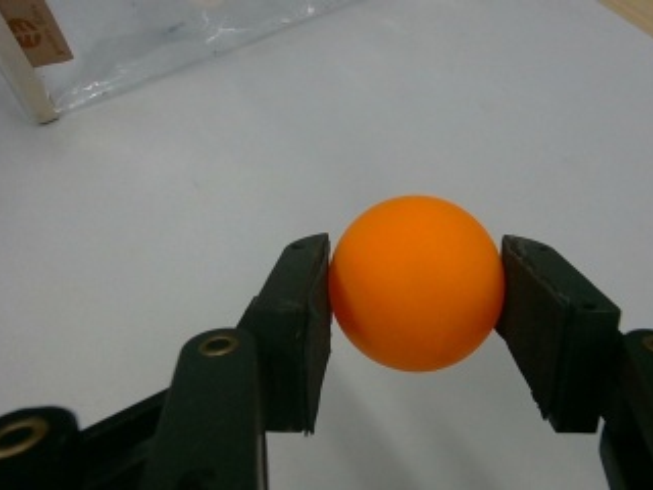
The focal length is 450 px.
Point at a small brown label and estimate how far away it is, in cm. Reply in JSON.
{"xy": [29, 35], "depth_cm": 19.7}
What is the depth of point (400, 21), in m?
0.29
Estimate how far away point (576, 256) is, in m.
0.21
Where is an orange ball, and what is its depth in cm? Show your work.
Position in the image: (417, 282)
Edge pixels: (416, 197), (416, 370)
Size in the image = 370 − 197 = 173 px
Real size ≈ 3.4 cm
Distance from the camera = focal length × real size ÷ size in the image = 450 × 3.4 ÷ 173 = 8.8 cm
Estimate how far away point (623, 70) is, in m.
0.28
